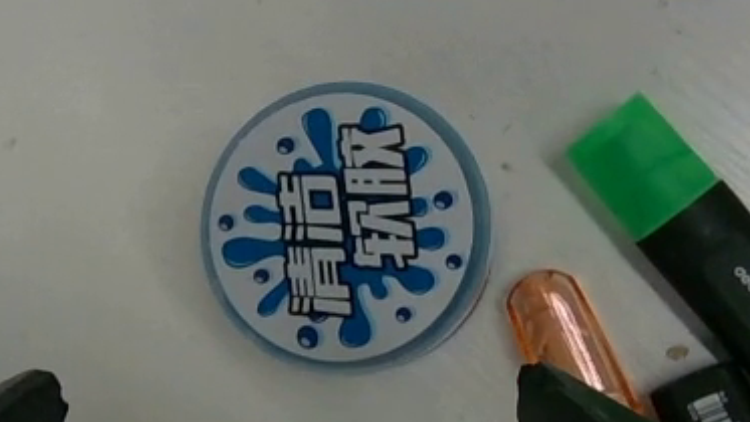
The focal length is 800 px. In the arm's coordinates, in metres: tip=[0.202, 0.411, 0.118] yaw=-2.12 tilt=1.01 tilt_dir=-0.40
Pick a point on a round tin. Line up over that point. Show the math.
Round tin: at (346, 226)
Where the gripper would land: (368, 379)
Offset right in the image ≈ 0.008 m, after correcting for the viewing angle (in raw pixels, the point is left of the landing spot)
Offset up in the image ≈ 0.033 m
Image right, in the arm's axes = (cos(yaw), sin(yaw)) = (cos(-2.12), sin(-2.12)) = (-0.522, -0.853)
Image up, in the arm's axes = (-sin(yaw), cos(yaw)) = (0.853, -0.522)
Move = offset right · image right + offset up · image up = 0.008 · (-0.522, -0.853) + 0.033 · (0.853, -0.522) = (0.024, -0.024) m
Goal = tip + move = (0.202, 0.411) + (0.024, -0.024) = (0.226, 0.387) m
Distance to move = √(0.024² + (-0.024)²) = 0.034 m
Already lined up (within 0.02 m)? 0.034 ≥ 0.02, so no
